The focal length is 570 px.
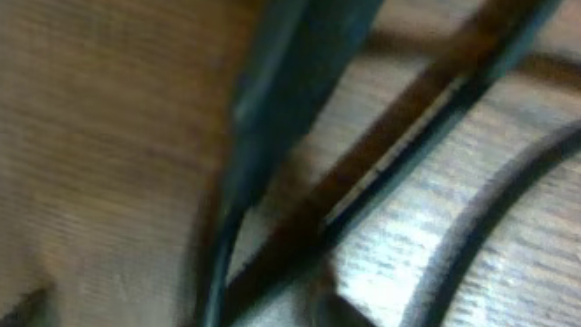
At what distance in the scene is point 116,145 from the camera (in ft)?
0.271

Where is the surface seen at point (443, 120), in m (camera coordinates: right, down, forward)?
(0.022, -0.007, 0.088)

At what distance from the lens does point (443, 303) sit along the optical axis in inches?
4.10

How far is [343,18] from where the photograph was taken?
0.245 ft

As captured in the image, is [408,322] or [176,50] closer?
[176,50]

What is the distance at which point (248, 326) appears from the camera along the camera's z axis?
10.0 cm

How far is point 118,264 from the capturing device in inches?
3.61

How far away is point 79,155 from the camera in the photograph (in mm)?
82

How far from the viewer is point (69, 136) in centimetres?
8.1

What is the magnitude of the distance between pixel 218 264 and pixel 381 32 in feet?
0.142

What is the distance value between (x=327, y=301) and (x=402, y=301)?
0.044ft

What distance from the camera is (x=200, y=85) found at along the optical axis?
0.081 metres

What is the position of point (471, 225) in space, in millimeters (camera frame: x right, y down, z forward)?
(28, 10, 98)

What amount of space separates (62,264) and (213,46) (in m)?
0.044

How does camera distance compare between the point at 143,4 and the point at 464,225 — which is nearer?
the point at 143,4

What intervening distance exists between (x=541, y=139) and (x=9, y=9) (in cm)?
8.0

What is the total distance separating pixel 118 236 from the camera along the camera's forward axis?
89 mm

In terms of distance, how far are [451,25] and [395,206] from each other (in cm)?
2.9

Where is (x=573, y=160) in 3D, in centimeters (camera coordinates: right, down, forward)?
(4.2, -0.1, 9.6)

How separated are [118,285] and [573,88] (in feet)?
0.250
